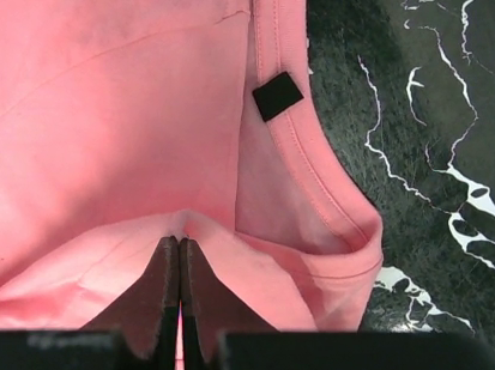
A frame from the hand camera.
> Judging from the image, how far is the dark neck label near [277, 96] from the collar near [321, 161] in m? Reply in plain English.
0.039 m or so.
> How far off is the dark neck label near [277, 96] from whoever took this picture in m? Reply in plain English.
Depth: 0.214 m.
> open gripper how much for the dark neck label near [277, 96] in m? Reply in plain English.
Probably around 0.020 m.
